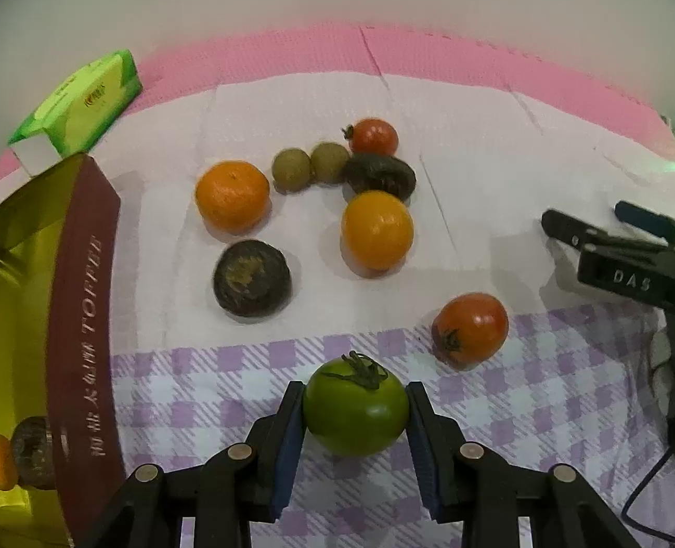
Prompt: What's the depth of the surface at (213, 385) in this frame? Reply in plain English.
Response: Approximately 13.6 cm.

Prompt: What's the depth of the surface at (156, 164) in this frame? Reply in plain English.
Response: Approximately 20.8 cm.

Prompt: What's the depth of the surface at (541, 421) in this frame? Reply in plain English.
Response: Approximately 12.6 cm.

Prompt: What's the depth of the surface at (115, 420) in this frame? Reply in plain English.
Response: Approximately 12.4 cm.

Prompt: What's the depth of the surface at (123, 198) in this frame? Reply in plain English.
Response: Approximately 19.3 cm.

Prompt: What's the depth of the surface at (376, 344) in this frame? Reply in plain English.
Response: Approximately 14.6 cm.

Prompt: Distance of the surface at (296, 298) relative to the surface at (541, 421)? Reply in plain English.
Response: The distance is about 14.1 cm.

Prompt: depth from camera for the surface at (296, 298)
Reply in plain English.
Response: Looks like 15.7 cm.

